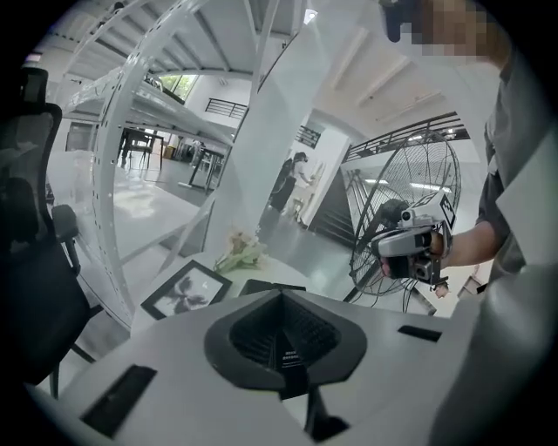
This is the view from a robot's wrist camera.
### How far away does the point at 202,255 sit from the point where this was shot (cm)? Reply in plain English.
Maybe 33.7 cm.

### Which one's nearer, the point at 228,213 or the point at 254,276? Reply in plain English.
It looks like the point at 254,276 is nearer.

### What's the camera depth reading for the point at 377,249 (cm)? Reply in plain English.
Maybe 15.8 cm.

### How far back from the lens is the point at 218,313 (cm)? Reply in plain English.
About 6.2 cm from the camera.

